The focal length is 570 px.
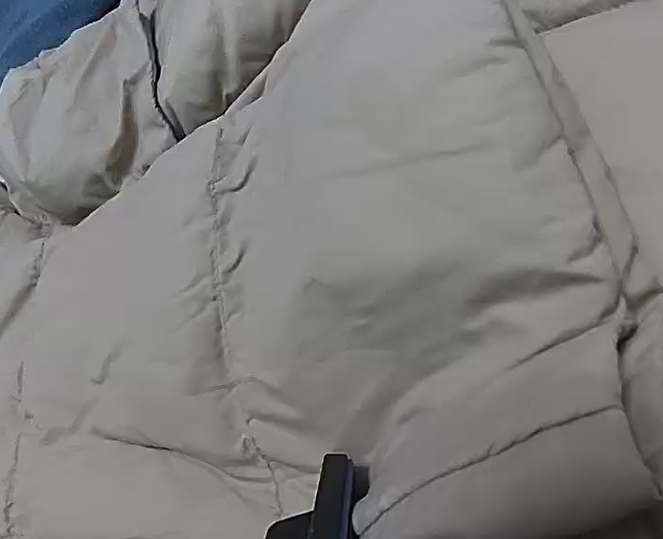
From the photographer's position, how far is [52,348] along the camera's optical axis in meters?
0.176

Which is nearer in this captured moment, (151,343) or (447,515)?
(447,515)

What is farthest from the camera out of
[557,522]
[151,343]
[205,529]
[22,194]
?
[22,194]

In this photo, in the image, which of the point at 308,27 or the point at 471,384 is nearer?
the point at 471,384

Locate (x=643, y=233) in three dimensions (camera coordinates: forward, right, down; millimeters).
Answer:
(103, 62, -9)

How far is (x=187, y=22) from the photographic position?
187mm

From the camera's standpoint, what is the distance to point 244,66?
0.607 ft

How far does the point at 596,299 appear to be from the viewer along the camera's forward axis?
0.290 ft

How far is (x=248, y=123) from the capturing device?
0.162 m

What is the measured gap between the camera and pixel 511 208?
97 millimetres

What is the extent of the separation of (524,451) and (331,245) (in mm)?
56

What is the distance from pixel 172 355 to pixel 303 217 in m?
0.052

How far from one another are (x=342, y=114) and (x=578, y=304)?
6.6 cm

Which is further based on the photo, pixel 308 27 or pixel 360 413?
pixel 308 27

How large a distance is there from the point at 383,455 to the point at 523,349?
34 mm

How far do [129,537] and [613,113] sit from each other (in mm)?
156

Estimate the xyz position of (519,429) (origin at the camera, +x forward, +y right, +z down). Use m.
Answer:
(0.082, 0.029, 0.024)

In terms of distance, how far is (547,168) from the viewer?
0.317 feet

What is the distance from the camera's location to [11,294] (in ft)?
0.682

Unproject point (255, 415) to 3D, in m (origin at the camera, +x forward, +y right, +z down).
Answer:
(0.127, -0.018, 0.033)

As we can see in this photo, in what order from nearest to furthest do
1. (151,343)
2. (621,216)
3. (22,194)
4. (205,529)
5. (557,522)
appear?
1. (557,522)
2. (621,216)
3. (205,529)
4. (151,343)
5. (22,194)

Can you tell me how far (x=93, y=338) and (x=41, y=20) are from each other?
354 mm

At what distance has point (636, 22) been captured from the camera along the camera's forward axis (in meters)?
0.115
